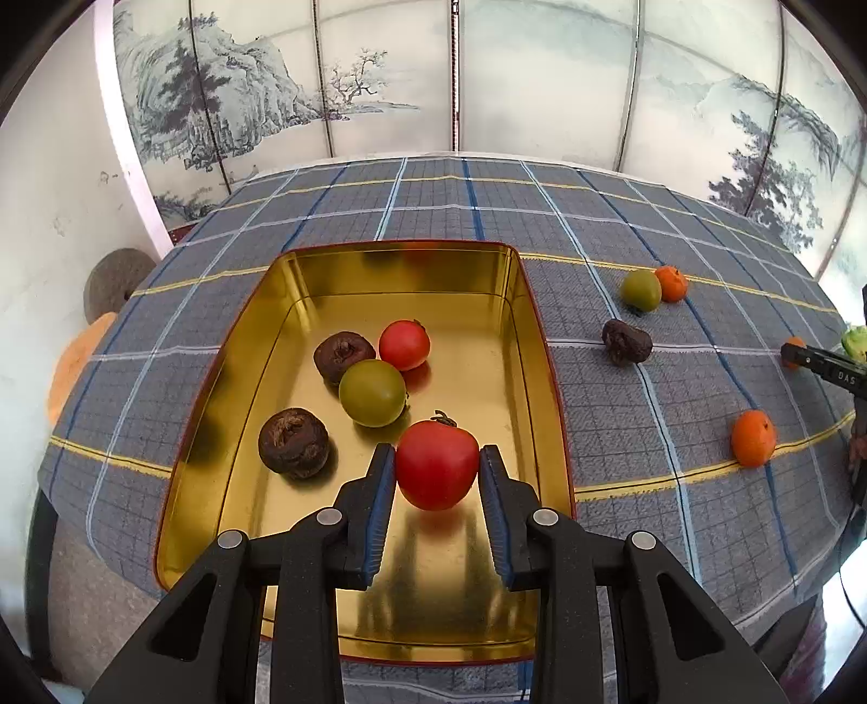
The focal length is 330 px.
### Width of the green fruit at (373, 391) please.
1: 2 cm 2: 1 cm 3: 7 cm 4: 4 cm
4

### Any idea how far the dark fruit at (626, 340) is from the green fruit at (373, 391)?
1: 5 cm 2: 29 cm 3: 9 cm 4: 16 cm
4

### In the actual world, the gold tin tray at (534, 347) is how far from the small red tomato at (404, 344)?
1: 27 cm 2: 7 cm 3: 14 cm 4: 52 cm
2

